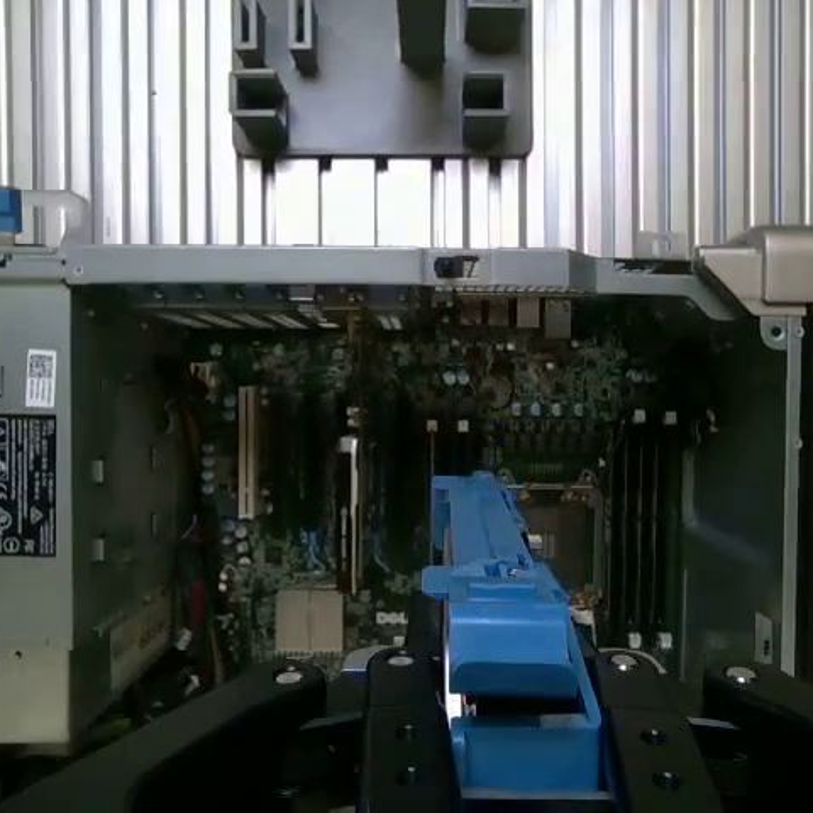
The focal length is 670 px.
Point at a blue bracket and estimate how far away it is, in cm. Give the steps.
Position in the image: (512, 642)
Edge pixels: (447, 647), (570, 623)
Apparent size = √((570 − 447)² + (647 − 623)²) = 125 px
True size ≈ 2.1 cm
Depth = focal length × true size / apparent size = 670 × 2.1 / 125 = 11.3 cm
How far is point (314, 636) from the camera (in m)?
0.45
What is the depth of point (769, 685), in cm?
10.8
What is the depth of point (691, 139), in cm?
47.2
